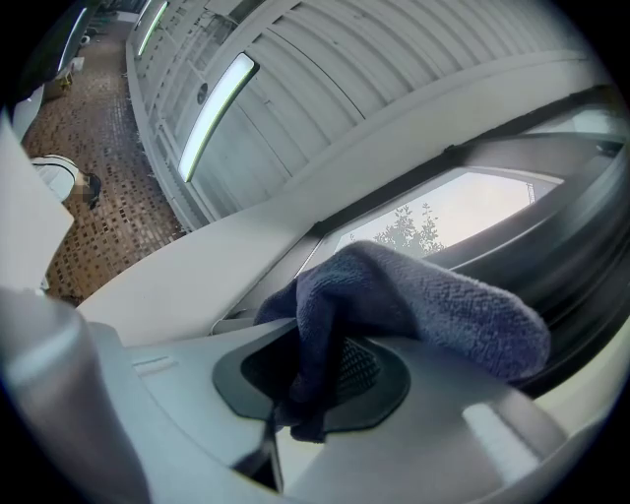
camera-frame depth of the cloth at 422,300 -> 2.3 in.
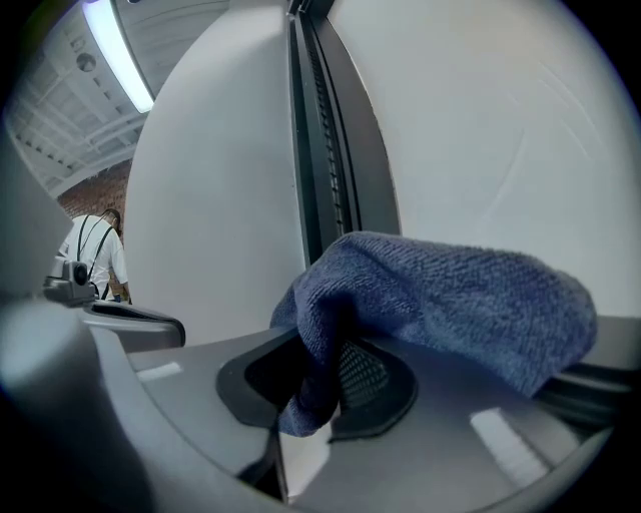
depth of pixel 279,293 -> 8.9 in.
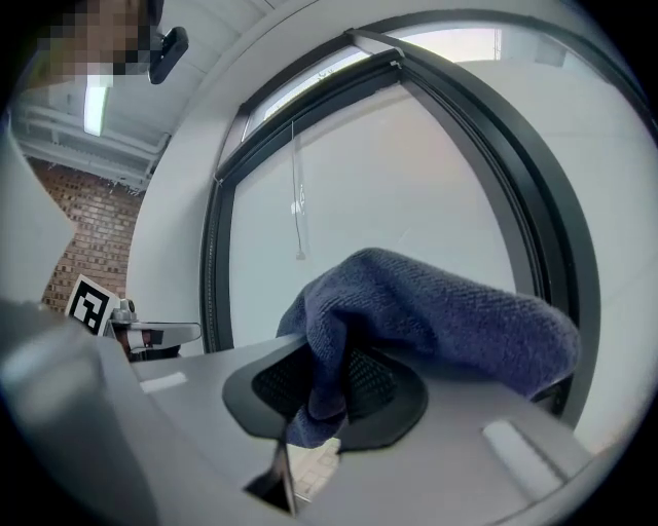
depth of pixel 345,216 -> 12.2 in.
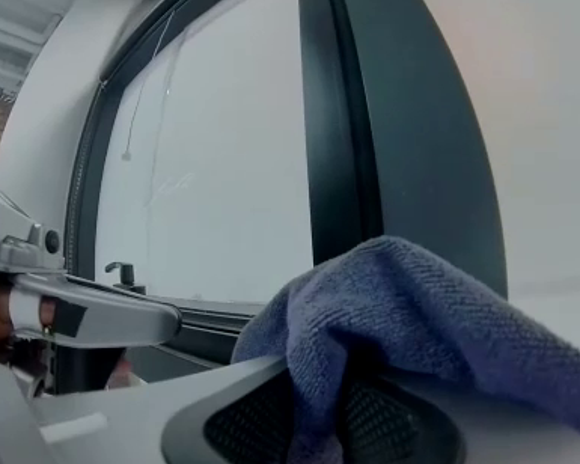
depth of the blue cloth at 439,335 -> 2.6 in.
